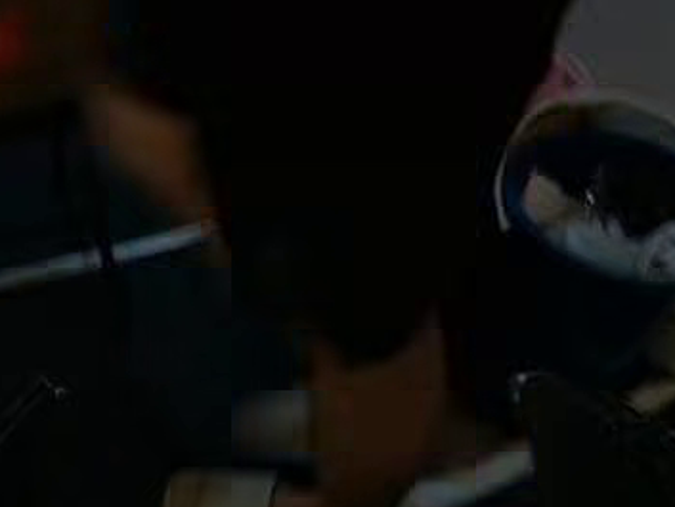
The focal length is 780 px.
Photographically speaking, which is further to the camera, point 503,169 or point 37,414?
point 503,169

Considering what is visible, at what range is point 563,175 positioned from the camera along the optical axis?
1.13 meters

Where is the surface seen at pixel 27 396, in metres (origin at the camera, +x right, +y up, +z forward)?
(-0.040, -0.018, 0.096)

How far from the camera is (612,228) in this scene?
3.488 feet

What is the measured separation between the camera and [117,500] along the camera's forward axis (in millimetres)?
936

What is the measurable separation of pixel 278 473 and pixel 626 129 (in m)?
0.67

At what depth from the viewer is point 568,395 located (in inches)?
4.70

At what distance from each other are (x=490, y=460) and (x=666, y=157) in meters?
0.46

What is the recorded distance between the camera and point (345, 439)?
2.303 feet

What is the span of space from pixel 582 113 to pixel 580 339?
31.2cm

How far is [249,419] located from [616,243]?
1.689 ft

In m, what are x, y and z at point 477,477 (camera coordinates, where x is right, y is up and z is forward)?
(0.178, -0.290, 1.025)

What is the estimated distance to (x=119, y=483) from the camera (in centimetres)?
95.5

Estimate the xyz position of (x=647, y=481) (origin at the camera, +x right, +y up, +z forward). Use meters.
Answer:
(0.032, -0.024, 0.084)

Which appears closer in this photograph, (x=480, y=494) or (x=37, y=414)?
(x=37, y=414)

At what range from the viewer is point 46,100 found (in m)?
0.91

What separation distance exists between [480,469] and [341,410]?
421mm

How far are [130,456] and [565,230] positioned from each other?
2.045ft

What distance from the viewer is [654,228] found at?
104.6 centimetres

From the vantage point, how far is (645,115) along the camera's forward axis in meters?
1.13
